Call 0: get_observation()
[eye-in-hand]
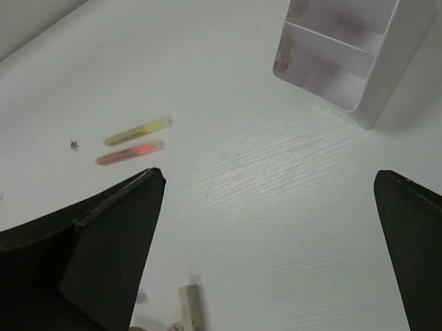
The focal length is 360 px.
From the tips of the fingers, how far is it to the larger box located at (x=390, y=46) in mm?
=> 182 mm
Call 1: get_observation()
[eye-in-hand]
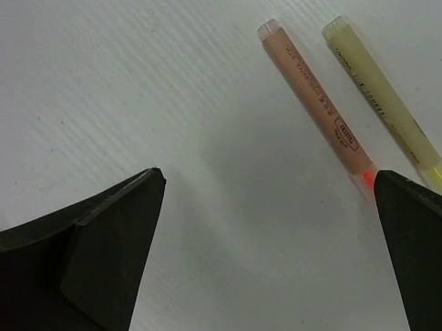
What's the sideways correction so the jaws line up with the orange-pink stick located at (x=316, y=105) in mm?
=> 23 mm right
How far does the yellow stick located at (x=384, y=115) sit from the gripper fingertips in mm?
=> 63 mm
